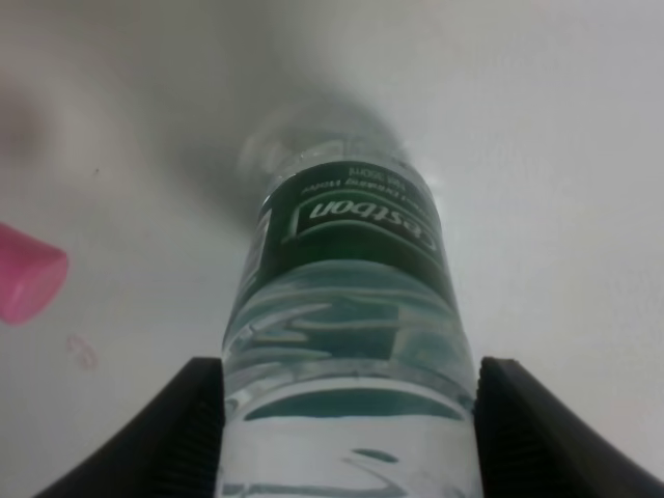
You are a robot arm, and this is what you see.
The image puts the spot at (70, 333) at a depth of 23.4 centimetres.
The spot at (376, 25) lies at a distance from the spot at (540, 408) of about 14.1 centimetres.
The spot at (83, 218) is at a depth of 21.9 centimetres.
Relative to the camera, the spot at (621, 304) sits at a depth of 24.5 centimetres.
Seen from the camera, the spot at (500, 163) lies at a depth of 22.2 centimetres.
